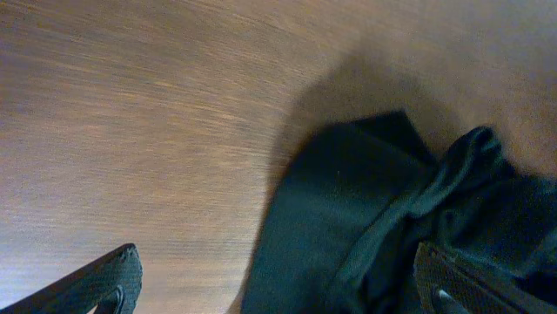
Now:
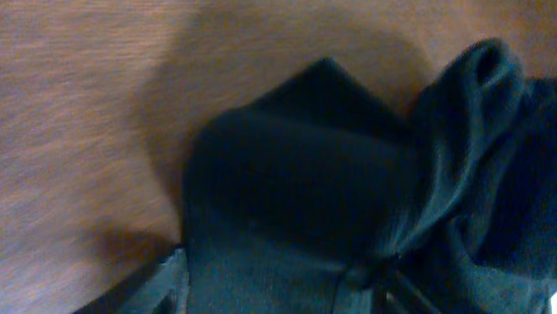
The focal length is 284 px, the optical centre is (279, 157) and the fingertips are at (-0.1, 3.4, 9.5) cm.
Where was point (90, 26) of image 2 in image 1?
[293, 54]
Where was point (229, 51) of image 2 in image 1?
[353, 87]
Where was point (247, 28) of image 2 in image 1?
[365, 77]
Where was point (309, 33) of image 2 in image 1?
[396, 90]
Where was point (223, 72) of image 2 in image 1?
[345, 97]
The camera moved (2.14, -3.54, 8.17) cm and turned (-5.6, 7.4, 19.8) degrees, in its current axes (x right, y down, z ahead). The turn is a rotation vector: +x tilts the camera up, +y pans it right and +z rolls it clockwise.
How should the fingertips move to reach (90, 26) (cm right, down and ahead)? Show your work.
In image 1: (293, 54)
Lens distortion: small
Corrected for the turn = (293, 54) rotated by (5.6, -7.4, -19.8) degrees = (214, 28)
Disparity in x = 214 - 90 = 124 px
Pixels from centre = 214 - 279 = -65 px
Depth = (focal length * move right - pixels from centre * move ahead) / disparity = (284 * 2.14 - (-65) * 8.17) / 124 = (607.76 - (-531.05)) / 124 = 1138.81 / 124 = 9.2 cm
Right of the camera = (x - centre x) * depth / focal length = (90 - 279) * 9.2 / 284 = -6.1 cm
Down from the camera = (y - centre y) * depth / focal length = (26 - 157) * 9.2 / 284 = -4.2 cm
From the fingertips = (right, down, depth) - fingertips = (-6.1, -4.2, 9.2) - (-0.1, 3.4, 9.5) = (-6.0, -7.6, -0.3) cm
Between the fingers? no
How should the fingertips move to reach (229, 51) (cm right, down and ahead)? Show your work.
In image 1: (353, 87)
Lens distortion: small
Corrected for the turn = (353, 87) rotated by (5.6, -7.4, -19.8) degrees = (284, 44)
Disparity in x = 284 - 229 = 55 px
Pixels from centre = 284 - 279 = 5 px
Depth = (focal length * move right - pixels from centre * move ahead) / disparity = (284 * 2.14 - 5 * 8.17) / 55 = (607.76 - 40.85) / 55 = 566.91 / 55 = 10.3 cm
Right of the camera = (x - centre x) * depth / focal length = (229 - 279) * 10.3 / 284 = -1.8 cm
Down from the camera = (y - centre y) * depth / focal length = (51 - 157) * 10.3 / 284 = -3.8 cm
From the fingertips = (right, down, depth) - fingertips = (-1.8, -3.8, 10.3) - (-0.1, 3.4, 9.5) = (-1.7, -7.2, 0.8) cm
Between the fingers? no
